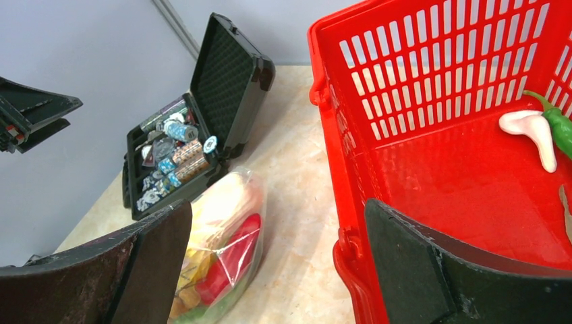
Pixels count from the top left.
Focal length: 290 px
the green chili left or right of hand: right
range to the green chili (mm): 378
